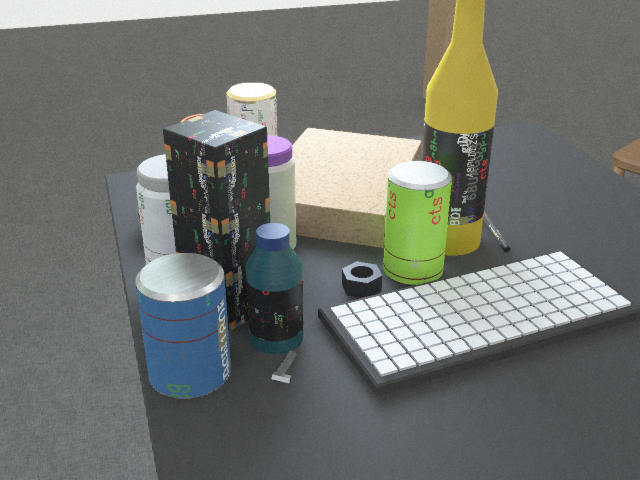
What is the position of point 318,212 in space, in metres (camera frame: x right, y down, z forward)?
(-0.002, -0.032, 0.904)

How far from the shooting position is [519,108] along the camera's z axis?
358.9cm

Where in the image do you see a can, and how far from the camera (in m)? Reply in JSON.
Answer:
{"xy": [184, 324], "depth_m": 0.630}

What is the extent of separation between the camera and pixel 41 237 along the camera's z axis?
2521 mm

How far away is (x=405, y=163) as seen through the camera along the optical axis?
815mm

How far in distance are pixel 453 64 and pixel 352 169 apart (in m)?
0.235

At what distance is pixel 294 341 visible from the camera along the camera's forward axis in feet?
2.398

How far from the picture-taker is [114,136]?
129.32 inches

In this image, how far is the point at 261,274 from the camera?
69.0 cm

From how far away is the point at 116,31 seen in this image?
4.794 metres

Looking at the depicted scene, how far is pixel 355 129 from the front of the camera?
3.357 m

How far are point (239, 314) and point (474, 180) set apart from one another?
11.73 inches

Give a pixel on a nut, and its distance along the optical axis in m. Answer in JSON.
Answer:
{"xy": [361, 279], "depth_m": 0.805}

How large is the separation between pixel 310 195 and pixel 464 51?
0.825 ft

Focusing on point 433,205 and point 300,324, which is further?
point 433,205

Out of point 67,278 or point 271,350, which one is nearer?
point 271,350

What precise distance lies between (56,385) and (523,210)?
52.46 inches

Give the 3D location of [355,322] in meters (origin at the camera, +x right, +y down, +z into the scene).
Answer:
(0.034, 0.080, 0.745)

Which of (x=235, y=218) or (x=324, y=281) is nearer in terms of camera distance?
(x=235, y=218)
